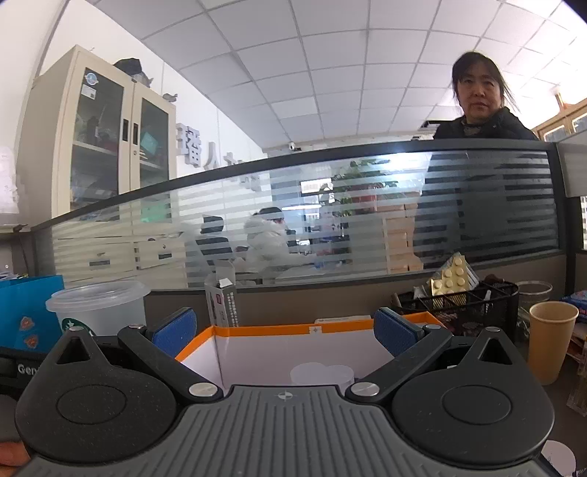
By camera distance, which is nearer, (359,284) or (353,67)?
(359,284)

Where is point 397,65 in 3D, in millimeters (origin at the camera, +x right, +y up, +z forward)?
(1132, 1867, 2388)

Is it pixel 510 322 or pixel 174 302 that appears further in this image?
pixel 174 302

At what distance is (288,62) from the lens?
232.4 centimetres

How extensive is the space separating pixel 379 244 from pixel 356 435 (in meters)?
0.413

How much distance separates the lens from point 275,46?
6.740ft

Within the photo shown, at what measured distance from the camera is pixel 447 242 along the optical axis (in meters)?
0.409

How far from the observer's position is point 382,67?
2458mm

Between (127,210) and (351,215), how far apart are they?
1.538 feet

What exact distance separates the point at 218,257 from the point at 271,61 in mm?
2522

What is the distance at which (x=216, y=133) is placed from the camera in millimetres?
2975

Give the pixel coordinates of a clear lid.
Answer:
(321,372)

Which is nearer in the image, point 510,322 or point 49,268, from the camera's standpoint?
point 510,322

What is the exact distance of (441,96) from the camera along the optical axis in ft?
9.945

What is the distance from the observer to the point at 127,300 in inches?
11.02

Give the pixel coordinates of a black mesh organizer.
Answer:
[467, 305]

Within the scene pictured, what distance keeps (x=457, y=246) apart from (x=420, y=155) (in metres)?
0.163

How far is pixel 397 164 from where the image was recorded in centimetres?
41.9

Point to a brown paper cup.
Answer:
(550,340)

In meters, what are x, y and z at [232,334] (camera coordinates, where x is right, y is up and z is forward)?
(-0.079, -0.126, 0.339)
